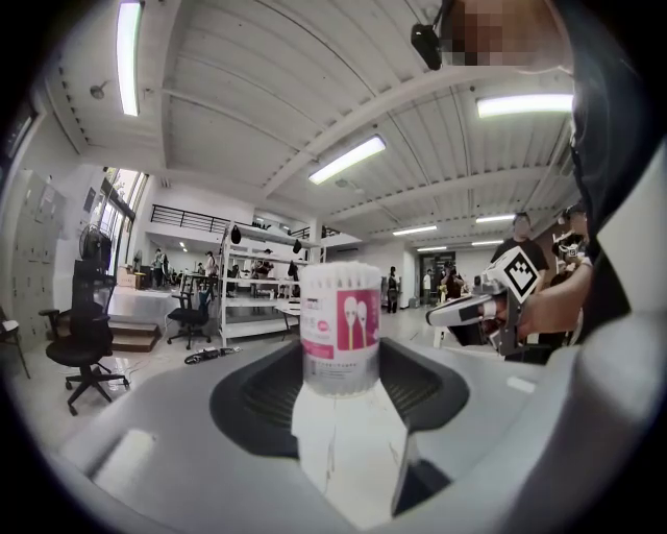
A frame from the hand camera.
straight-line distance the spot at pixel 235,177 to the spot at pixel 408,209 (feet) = 12.9
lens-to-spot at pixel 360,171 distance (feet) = 8.0
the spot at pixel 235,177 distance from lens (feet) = 8.2
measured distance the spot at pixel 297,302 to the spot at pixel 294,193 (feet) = 7.8
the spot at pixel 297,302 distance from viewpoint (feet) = 7.1
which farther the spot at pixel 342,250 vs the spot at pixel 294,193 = spot at pixel 342,250
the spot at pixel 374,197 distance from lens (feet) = 10.7
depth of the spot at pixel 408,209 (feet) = 11.8
